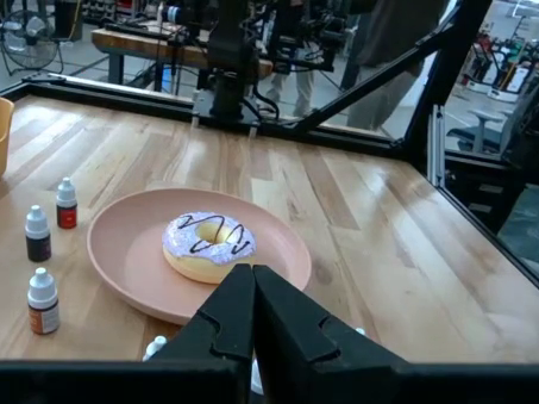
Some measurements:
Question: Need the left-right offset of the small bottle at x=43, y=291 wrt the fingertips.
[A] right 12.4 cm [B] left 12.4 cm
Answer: B

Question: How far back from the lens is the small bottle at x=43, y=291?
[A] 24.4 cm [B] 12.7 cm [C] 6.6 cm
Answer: A

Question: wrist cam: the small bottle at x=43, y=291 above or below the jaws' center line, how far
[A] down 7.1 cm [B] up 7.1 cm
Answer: A

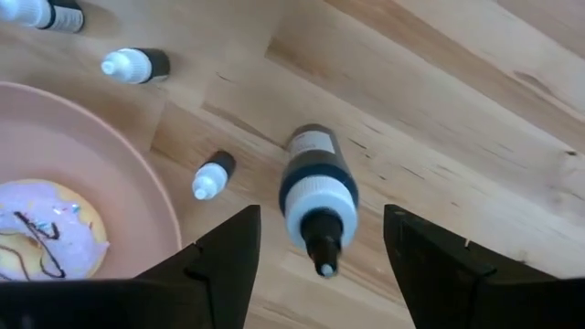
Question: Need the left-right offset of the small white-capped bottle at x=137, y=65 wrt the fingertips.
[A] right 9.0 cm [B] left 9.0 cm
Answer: B

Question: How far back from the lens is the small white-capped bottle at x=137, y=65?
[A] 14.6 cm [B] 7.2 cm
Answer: A

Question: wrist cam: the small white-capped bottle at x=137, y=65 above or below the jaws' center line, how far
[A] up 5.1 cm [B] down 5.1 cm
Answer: A

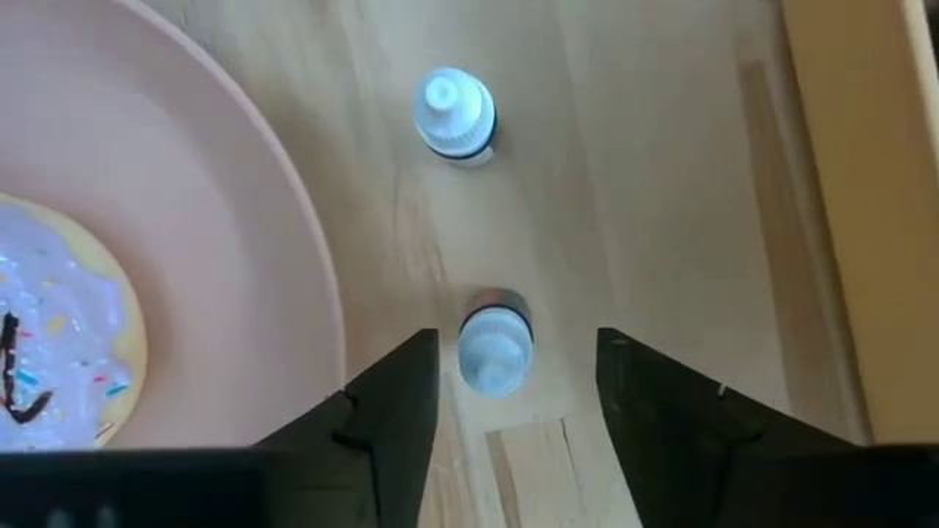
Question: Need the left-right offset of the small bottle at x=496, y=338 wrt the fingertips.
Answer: left 0.6 cm

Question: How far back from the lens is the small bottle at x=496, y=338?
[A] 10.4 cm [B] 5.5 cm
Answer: A

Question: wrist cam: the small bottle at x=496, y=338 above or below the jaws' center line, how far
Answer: up 0.4 cm

